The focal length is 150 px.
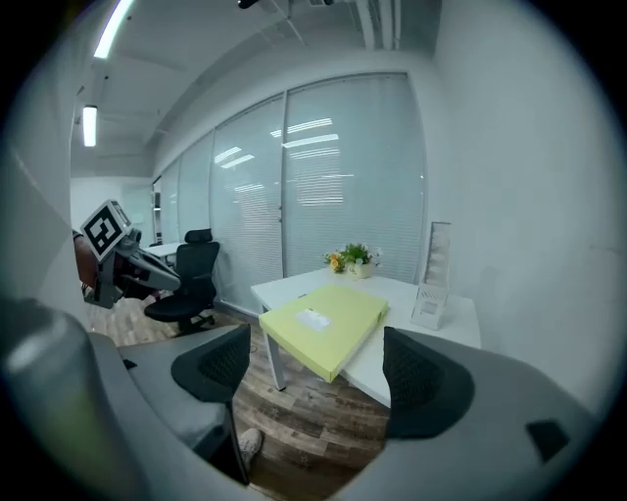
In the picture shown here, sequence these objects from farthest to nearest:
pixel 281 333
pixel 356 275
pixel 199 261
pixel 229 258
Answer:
pixel 229 258 → pixel 199 261 → pixel 356 275 → pixel 281 333

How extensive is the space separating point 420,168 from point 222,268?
2229mm

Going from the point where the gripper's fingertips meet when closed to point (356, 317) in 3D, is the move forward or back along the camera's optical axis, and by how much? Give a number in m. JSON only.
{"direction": "forward", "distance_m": 0.254}

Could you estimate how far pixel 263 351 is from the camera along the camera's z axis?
3.533ft

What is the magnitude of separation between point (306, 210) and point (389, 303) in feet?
3.055

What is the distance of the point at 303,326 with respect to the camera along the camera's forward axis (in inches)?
13.06

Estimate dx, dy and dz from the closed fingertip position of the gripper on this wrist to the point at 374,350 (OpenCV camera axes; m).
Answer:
(0.146, 0.174, 0.181)

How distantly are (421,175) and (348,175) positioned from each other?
0.527 meters

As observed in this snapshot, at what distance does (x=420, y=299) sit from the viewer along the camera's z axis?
35.0cm

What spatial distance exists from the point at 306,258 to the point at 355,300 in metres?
0.832

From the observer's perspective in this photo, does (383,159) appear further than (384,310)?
Yes

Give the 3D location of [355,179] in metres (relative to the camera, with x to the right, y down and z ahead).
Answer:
(0.302, -0.533, 1.000)

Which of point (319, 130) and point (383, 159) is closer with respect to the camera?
point (383, 159)

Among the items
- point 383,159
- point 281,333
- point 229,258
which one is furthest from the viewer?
point 229,258

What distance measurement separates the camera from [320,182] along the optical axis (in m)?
1.095

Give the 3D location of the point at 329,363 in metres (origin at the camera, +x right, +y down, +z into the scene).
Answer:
(0.028, 0.200, 0.226)

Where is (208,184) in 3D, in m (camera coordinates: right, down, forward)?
(-1.362, -0.870, 1.565)

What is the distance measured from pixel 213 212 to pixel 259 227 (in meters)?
0.805

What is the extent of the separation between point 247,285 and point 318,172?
136.1 centimetres

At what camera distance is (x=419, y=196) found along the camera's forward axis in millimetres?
851

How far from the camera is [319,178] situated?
1093mm

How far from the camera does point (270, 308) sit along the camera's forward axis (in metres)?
0.477

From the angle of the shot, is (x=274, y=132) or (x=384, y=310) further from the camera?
(x=274, y=132)

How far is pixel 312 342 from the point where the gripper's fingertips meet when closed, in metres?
0.219

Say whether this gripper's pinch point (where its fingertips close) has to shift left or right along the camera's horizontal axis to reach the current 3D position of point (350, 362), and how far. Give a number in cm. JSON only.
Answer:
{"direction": "right", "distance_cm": 8.3}

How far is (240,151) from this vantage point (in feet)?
4.312

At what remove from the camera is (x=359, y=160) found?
0.965 m
